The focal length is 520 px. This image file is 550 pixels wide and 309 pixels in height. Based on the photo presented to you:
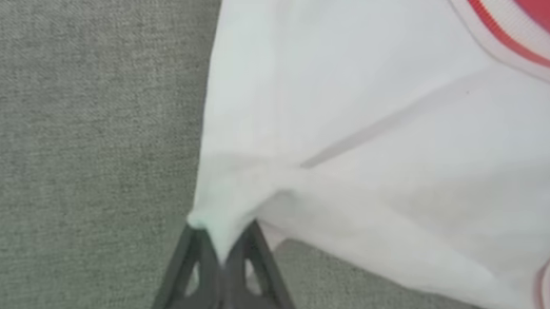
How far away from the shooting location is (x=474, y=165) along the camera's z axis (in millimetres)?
144

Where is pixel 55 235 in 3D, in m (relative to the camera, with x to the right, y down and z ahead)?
(-0.064, 0.024, 0.147)

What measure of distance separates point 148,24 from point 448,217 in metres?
0.103

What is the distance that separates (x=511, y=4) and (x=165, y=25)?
0.101 meters

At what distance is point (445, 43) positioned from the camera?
150mm

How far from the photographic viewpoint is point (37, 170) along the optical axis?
147 millimetres

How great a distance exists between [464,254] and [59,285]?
116 mm

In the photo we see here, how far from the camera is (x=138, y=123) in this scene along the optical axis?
0.496 ft

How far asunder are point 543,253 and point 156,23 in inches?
5.17

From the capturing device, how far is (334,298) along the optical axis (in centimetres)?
15.7

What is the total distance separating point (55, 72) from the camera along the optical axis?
15.0 cm

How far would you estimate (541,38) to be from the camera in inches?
6.00

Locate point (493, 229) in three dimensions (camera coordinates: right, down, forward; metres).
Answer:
(0.061, 0.021, 0.150)

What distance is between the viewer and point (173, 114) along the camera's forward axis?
0.500ft

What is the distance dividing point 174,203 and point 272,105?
0.044 m

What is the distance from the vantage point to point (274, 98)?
0.436ft

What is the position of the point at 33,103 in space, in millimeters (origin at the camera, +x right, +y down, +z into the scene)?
(-72, -15, 148)
